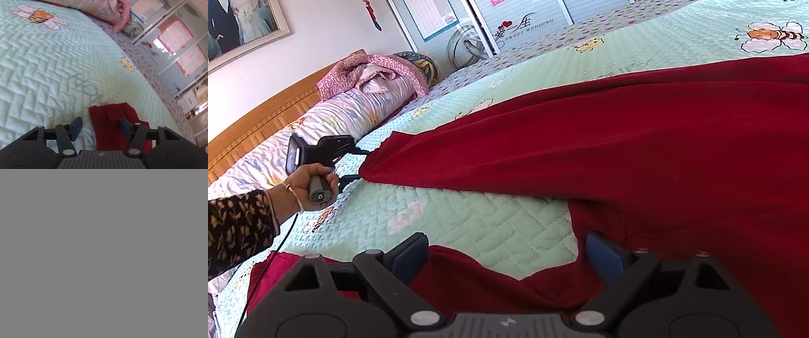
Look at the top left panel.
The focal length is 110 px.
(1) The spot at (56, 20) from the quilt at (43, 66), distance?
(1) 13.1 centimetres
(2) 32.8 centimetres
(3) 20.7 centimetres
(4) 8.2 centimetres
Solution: (3) 20.7 centimetres
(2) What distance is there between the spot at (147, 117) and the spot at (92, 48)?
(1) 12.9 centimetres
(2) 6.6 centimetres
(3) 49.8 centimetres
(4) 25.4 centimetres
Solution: (4) 25.4 centimetres
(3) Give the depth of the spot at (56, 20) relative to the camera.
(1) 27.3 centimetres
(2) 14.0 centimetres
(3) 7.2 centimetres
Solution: (1) 27.3 centimetres
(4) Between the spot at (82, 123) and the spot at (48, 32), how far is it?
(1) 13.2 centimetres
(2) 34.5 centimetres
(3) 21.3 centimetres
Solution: (3) 21.3 centimetres
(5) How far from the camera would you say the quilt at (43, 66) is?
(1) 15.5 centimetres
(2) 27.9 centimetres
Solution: (1) 15.5 centimetres
